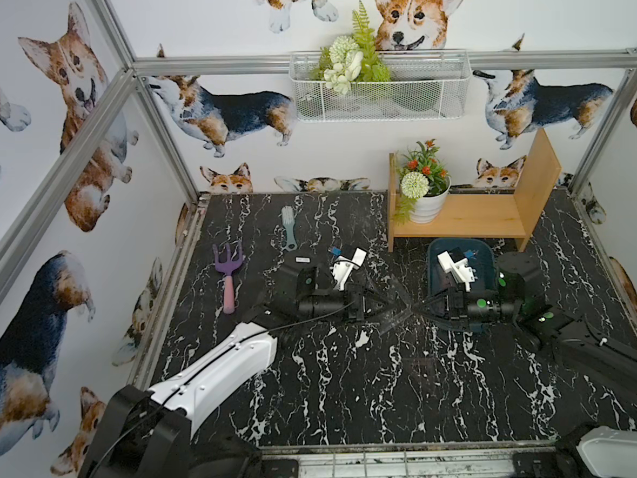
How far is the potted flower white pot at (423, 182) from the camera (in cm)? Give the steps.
Opposite edges: (422, 224), (424, 140)
Actual size ~ 21.3 cm
Apparent size = sqrt((424 - 422)**2 + (224 - 140)**2) = 84 px
Focal length ~ 400 px
Distance = focal length * actual size / apparent size = 400 * 21.3 / 84 = 101.4 cm
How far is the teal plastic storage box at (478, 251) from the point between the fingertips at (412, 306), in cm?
34.4
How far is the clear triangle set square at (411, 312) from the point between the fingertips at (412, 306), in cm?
24.0
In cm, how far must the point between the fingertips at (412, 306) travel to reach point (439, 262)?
9.9
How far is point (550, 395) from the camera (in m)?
0.857
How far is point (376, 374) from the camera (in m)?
0.886
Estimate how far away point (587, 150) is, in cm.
117.1
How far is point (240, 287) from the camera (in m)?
1.035
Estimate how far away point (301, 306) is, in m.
0.681
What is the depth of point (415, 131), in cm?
111.5
